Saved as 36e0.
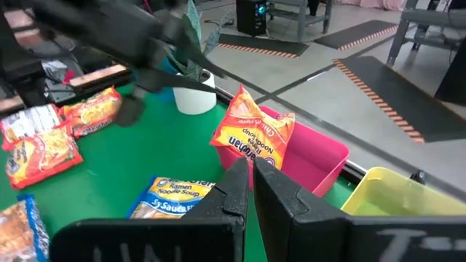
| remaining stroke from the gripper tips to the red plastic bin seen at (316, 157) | 0.240 m. |
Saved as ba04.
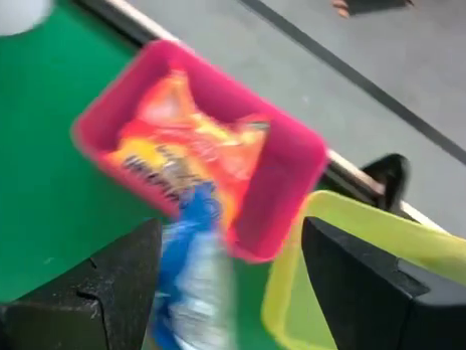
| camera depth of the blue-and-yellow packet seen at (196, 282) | 0.147 m. |
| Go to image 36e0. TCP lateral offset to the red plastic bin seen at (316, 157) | 0.124 m to the right. |
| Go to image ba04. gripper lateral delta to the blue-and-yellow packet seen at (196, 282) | 0.016 m to the left. |
